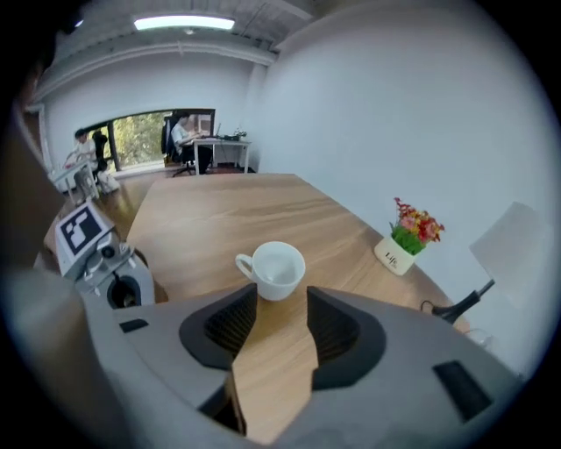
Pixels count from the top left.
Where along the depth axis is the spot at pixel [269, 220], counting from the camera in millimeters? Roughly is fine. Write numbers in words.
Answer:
Three hundred ninety-one millimetres.
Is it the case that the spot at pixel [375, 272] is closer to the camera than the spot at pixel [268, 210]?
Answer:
Yes.
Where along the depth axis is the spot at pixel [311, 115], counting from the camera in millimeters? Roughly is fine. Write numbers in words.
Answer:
One thousand one hundred seventy-six millimetres.
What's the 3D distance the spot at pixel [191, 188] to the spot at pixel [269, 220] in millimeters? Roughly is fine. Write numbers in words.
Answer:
Three hundred forty-four millimetres.
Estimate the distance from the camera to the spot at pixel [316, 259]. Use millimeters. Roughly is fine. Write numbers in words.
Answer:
Three hundred ten millimetres.
